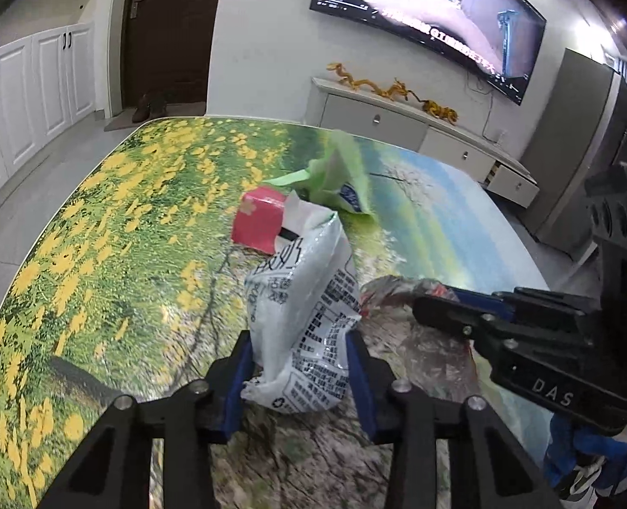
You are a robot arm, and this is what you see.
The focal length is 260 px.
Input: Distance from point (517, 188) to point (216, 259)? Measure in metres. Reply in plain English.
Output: The straight-line distance between point (216, 259) and point (517, 188) is 2.083 m.
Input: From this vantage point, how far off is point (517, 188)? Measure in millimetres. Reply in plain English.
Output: Point (517, 188) sits 1445 mm from the camera.
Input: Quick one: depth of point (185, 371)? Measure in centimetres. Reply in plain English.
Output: The distance from the camera to point (185, 371) is 11.2 cm.
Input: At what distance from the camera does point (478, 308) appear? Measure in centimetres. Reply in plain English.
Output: Point (478, 308) lies at roughly 11.8 cm from the camera.
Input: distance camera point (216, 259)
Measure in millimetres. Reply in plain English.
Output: Point (216, 259) lies at roughly 165 mm from the camera.
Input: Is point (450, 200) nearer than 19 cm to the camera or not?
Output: no
